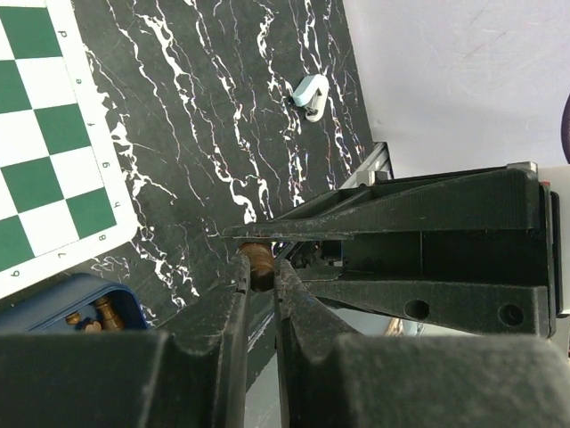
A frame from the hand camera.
the surface at [79, 215] depth (from camera) (cm) = 32.4
farthest of the surface at [297, 290] and the surface at [199, 53] = surface at [199, 53]
camera range to the surface at [533, 92] (cm) = 61.6
measured depth of the surface at [157, 178] (cm) = 38.5
